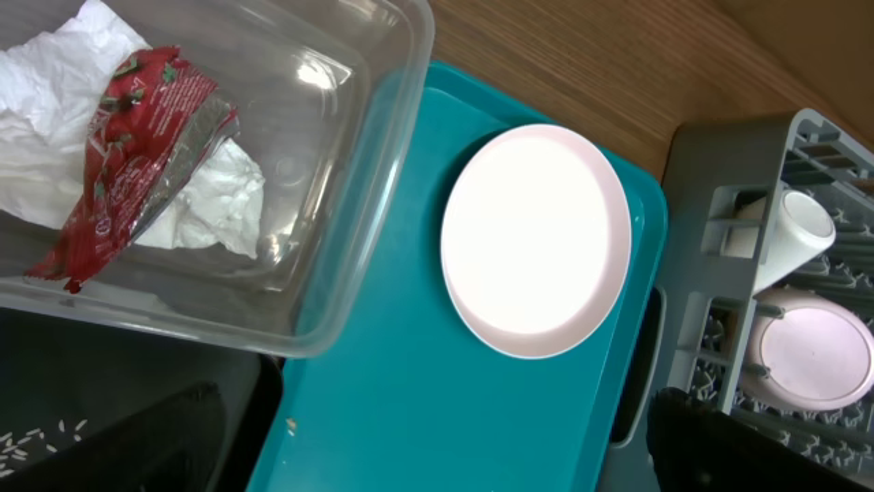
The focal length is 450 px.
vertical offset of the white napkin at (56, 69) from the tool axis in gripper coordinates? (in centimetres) up by 5.6 cm
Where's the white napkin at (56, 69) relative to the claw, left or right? left
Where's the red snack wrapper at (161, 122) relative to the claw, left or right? left
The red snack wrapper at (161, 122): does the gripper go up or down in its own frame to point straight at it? up
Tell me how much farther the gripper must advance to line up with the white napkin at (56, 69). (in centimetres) approximately 16.1 cm
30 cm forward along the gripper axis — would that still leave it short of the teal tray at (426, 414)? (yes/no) no
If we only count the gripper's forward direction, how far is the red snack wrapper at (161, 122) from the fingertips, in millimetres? approximately 145 mm
